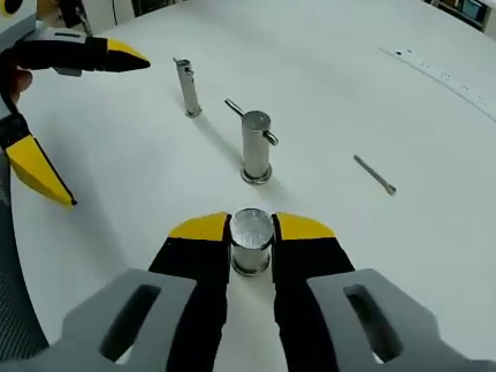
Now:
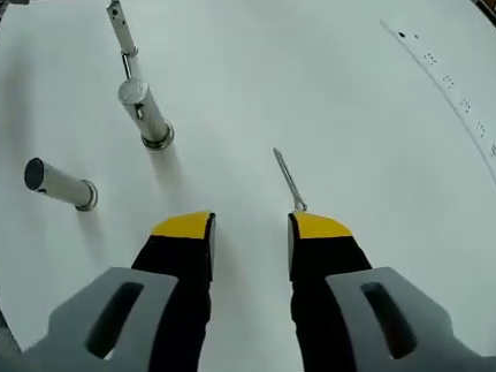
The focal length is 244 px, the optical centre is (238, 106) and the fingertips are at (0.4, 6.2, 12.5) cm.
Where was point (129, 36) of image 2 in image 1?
[194, 94]
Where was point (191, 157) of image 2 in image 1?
[294, 181]
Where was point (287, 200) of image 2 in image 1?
[379, 192]
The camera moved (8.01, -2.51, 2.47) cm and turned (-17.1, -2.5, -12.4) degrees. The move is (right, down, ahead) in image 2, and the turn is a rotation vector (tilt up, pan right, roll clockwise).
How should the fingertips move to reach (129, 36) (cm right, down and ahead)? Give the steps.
Same point in image 1: (194, 94)
Lens distortion: too large to triangulate
Depth ≈ 20.5 cm
Right of the camera ≈ -10.1 cm
Down from the camera ≈ -6.5 cm
From the fingertips = (right, down, depth) - fingertips = (-10.1, -6.5, 20.5) - (0.4, 6.2, 12.5) = (-10.5, -12.7, 8.0) cm
Is that point where the fingertips would close? no
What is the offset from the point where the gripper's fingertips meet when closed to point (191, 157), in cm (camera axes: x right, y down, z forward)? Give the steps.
Same point in image 1: (294, 181)
Lens distortion: small
Corrected for the turn = (294, 181) rotated by (17.1, 2.5, 12.4) degrees = (293, 118)
Disparity in x = 293 - 191 = 102 px
Pixels from centre = 293 - 238 = 55 px
Depth = (focal length * move right - pixels from centre * move ahead) / disparity = (244 * 8.01 - 55 * 2.47) / 102 = (1954.44 - 135.85) / 102 = 1818.59 / 102 = 17.8 cm
Right of the camera = (x - centre x) * depth / focal length = (191 - 238) * 17.8 / 244 = -3.4 cm
Down from the camera = (y - centre y) * depth / focal length = (157 - 106) * 17.8 / 244 = 3.7 cm
From the fingertips = (right, down, depth) - fingertips = (-3.4, 3.7, 17.8) - (0.4, 6.2, 12.5) = (-3.8, -2.5, 5.3) cm
Is that point where the fingertips would close? no
